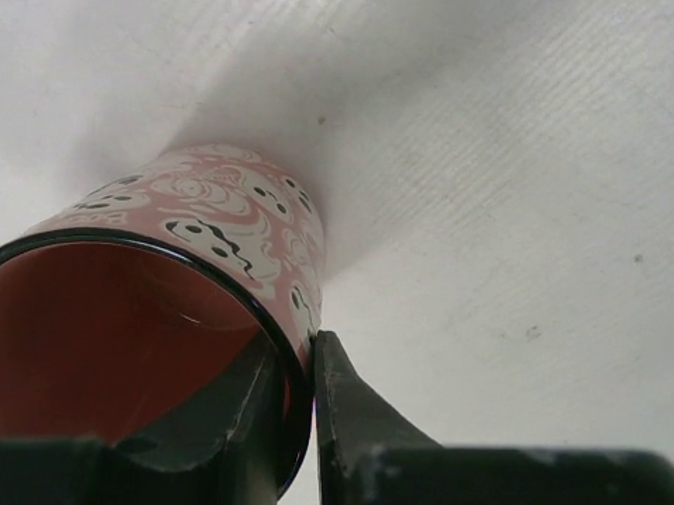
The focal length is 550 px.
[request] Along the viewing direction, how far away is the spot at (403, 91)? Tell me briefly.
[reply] Estimated at 195 mm.
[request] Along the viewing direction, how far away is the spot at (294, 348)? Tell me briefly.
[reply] 125 mm or so.
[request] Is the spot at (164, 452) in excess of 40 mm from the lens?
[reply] Yes
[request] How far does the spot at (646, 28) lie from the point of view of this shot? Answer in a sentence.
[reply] It's about 174 mm away.
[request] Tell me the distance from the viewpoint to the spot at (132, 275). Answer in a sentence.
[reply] It's roughly 215 mm from the lens.
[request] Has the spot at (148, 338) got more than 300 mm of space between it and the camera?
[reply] No
